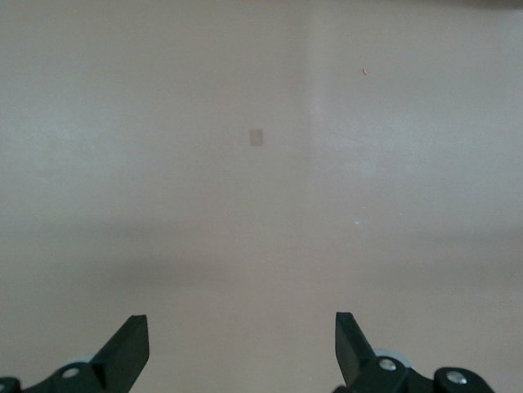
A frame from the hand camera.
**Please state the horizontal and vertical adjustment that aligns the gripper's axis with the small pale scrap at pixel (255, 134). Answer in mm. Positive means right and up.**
[-6, 144]

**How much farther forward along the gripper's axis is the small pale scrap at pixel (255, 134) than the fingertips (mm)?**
422

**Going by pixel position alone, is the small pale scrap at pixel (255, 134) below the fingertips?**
no

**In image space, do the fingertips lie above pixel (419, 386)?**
yes

